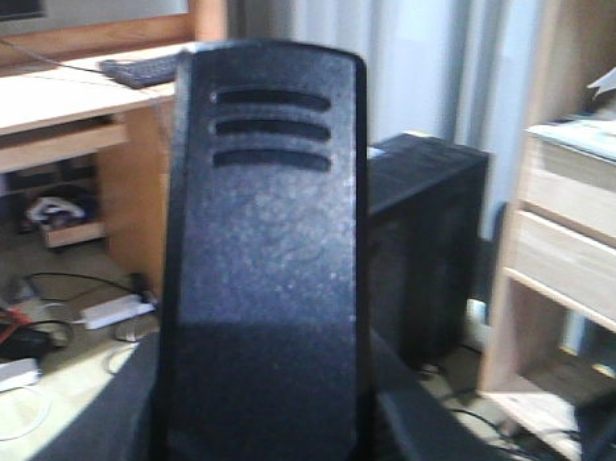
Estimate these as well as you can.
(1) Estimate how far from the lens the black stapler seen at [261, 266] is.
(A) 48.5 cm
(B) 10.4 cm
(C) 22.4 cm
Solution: B
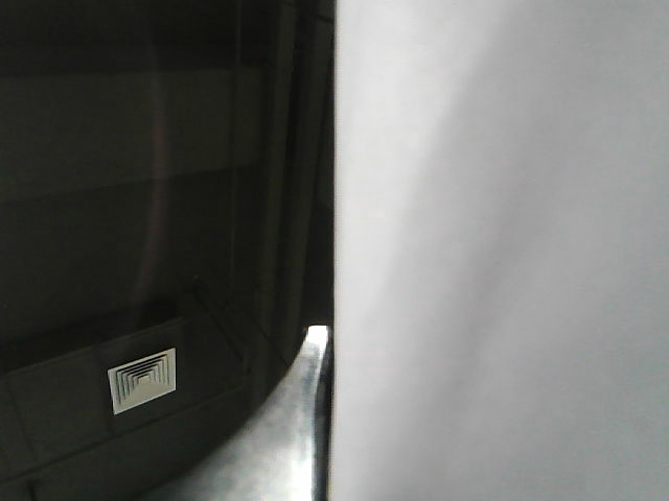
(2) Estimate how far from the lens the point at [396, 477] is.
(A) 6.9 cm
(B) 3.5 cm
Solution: A
